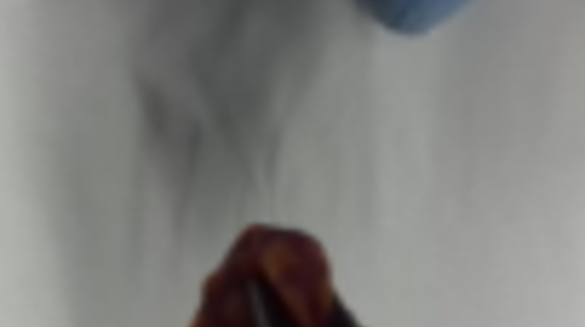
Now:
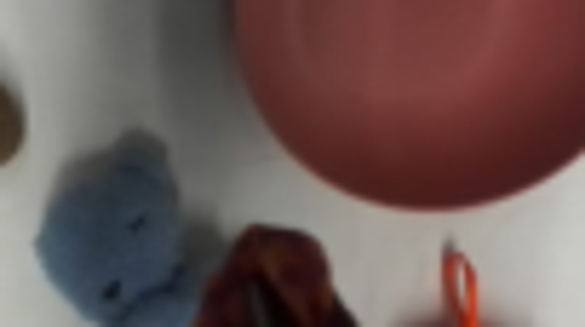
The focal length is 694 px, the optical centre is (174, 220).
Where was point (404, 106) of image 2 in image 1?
out of view
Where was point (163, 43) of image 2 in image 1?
out of view
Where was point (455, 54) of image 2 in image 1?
out of view
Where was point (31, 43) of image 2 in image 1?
out of view
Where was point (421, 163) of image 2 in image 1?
out of view
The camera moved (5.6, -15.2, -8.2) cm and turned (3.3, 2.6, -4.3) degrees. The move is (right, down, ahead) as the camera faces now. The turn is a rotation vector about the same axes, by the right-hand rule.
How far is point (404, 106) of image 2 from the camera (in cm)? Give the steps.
In image 1: out of view, so can't triangulate
Depth by eye ≈ 34.0 cm
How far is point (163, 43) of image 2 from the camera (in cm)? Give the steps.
In image 1: out of view, so can't triangulate
Depth by eye ≈ 33.4 cm
